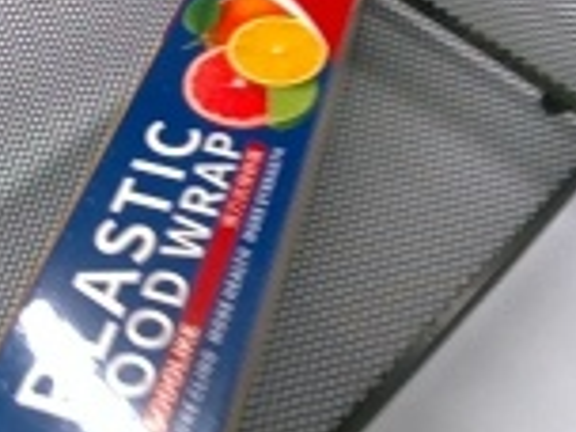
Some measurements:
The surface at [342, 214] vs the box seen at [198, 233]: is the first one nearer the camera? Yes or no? No.
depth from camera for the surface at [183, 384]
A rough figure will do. Approx. 7 in.
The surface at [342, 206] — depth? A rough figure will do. Approx. 12 in.
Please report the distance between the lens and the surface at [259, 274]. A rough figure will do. Approx. 8 in.
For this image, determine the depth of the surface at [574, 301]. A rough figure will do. Approx. 12 in.
